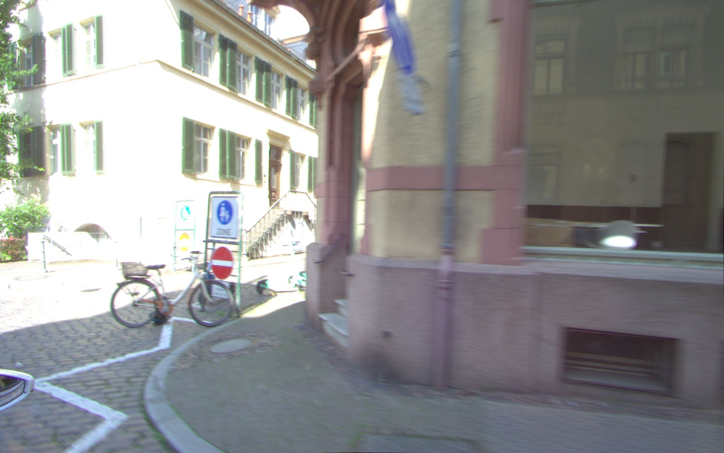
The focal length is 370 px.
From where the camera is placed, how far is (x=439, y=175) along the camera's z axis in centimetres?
333

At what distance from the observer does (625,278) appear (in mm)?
2891

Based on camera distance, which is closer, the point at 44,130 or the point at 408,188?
the point at 408,188

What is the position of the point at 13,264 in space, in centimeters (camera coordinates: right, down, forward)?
(-1046, 89, 1110)

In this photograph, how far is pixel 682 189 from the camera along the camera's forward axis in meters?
8.18

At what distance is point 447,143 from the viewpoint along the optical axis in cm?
333

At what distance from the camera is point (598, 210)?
7.06m

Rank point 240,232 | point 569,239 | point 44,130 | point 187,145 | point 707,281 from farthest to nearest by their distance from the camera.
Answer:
1. point 44,130
2. point 187,145
3. point 240,232
4. point 569,239
5. point 707,281

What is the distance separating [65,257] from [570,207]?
15.1 metres

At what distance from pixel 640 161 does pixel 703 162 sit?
2518 millimetres

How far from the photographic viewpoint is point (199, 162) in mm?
14307

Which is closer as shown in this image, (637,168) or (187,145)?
(637,168)

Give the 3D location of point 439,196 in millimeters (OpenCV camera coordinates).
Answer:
(697, -326, 3353)

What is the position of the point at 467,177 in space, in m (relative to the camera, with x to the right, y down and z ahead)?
(0.92, -0.48, 3.28)

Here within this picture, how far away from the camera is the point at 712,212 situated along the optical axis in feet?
26.4

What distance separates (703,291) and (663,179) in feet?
17.0

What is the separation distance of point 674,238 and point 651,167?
8.16 ft

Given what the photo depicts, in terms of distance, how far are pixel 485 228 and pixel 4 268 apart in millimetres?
13121

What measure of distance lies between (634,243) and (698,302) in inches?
92.3

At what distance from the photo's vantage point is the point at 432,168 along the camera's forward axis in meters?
3.34

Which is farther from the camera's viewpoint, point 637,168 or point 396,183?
point 637,168

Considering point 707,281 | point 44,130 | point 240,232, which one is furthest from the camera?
point 44,130

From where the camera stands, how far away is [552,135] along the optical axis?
7.28 m
